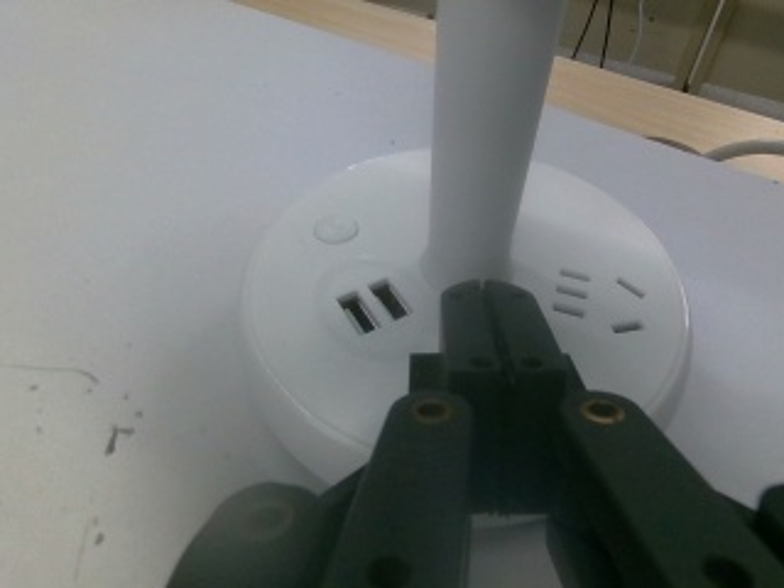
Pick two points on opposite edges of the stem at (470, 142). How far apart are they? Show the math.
Actual span ≈ 2.0 cm
Endpoints: (433, 141), (533, 146)
Span in the image = √((533 - 433)² + (146 - 141)²) = 100 px
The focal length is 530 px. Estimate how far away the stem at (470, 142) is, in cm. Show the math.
Depth = focal length · actual span / span in the image = 530 · 2.0 / 100 = 10.6 cm
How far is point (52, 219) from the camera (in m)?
0.19
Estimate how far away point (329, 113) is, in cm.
24.6
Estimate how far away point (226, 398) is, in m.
0.14
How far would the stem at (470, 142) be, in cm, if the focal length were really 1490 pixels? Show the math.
Depth = focal length · actual span / span in the image = 1490 · 2.0 / 100 = 29.8 cm
